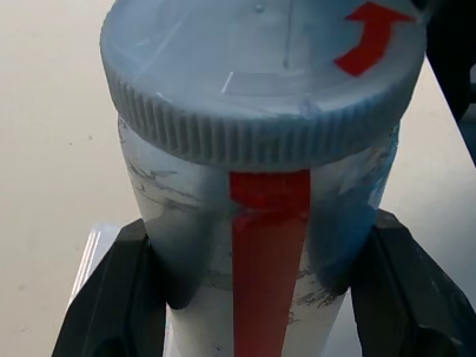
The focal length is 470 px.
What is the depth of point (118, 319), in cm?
9.1
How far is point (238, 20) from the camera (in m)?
0.078
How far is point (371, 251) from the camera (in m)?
0.105
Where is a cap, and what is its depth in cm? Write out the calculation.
Position in the image: (252, 59)
Edge pixels: (105, 71), (423, 48)
Span in the image = √((423 - 105)² + (71 - 48)²) = 319 px
Real span ≈ 5.1 cm
Distance = focal length × real span / span in the image = 470 × 5.1 / 319 = 7.5 cm
